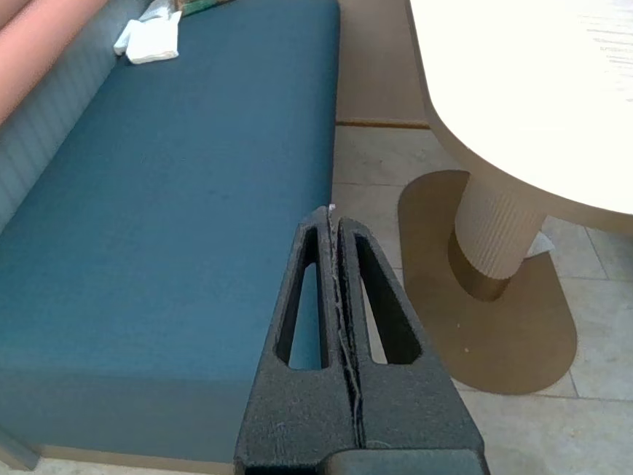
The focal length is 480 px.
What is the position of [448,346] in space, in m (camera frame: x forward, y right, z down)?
(1.174, 0.318, 0.263)

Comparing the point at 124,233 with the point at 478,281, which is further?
the point at 478,281

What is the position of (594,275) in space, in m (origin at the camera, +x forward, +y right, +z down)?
(1.363, 0.766, 0.106)

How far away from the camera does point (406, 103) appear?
1.762 meters

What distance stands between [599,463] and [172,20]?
4.713 ft

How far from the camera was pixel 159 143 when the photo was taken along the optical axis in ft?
2.902

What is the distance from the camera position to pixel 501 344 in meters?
1.186

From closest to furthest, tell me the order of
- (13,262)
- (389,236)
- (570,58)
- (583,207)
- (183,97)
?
(583,207) → (570,58) → (13,262) → (183,97) → (389,236)

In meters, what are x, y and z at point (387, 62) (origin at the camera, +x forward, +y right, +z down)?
(1.644, 0.240, -0.593)

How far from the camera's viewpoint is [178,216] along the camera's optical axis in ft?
2.472

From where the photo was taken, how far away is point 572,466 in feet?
3.335

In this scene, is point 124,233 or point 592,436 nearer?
point 124,233

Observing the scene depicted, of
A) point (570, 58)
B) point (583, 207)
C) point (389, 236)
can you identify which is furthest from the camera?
point (389, 236)

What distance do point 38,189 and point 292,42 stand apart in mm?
676

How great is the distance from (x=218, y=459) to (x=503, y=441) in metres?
0.625

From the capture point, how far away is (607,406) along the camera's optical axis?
110.9cm

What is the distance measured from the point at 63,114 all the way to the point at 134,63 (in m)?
0.271

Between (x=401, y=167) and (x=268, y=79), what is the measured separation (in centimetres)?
73.1

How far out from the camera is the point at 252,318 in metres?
0.625

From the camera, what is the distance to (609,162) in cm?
38.8

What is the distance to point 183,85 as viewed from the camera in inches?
40.41

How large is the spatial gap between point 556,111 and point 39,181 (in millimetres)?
792

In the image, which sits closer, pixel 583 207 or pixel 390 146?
pixel 583 207
